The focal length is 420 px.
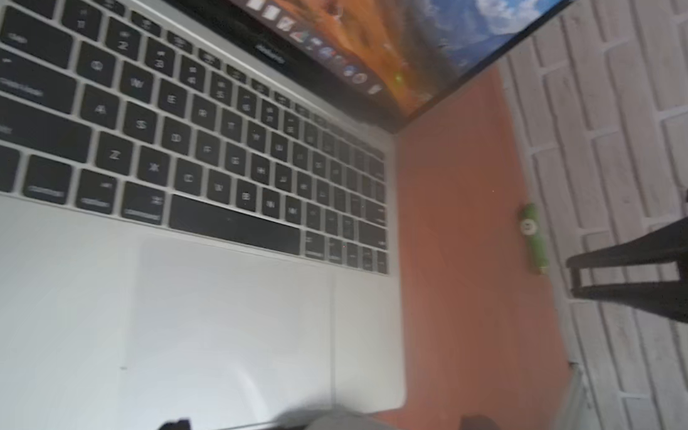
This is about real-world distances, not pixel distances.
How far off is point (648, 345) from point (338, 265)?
2.128 feet

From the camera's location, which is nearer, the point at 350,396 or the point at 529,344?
the point at 350,396

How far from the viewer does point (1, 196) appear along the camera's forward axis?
6.27 inches

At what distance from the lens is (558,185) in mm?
735

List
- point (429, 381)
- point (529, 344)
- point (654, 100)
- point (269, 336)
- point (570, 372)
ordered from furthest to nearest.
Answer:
point (570, 372)
point (654, 100)
point (529, 344)
point (429, 381)
point (269, 336)

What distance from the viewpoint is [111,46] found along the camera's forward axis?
20.0 centimetres

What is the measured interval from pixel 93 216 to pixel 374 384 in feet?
0.714

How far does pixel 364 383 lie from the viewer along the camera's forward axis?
30.6 cm

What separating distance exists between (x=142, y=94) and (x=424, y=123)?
31.4 cm

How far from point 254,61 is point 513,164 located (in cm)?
51.5

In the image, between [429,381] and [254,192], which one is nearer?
[254,192]

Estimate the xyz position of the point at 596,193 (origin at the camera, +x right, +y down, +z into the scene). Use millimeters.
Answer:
(410, -35, 705)

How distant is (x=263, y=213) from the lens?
0.846 feet

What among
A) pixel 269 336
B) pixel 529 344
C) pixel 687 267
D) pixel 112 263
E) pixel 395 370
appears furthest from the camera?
pixel 529 344

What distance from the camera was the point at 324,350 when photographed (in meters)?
0.281

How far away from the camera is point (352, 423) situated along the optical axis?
0.255 meters

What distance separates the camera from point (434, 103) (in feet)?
1.202

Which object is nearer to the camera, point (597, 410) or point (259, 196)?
point (259, 196)

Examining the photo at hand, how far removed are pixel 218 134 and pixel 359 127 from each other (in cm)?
14.0

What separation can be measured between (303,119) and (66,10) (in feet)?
0.498

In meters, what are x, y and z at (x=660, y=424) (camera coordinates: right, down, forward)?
(0.506, 0.311, 0.712)

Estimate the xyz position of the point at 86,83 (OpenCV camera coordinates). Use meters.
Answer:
(-0.119, -0.057, 0.188)

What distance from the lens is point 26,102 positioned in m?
0.169
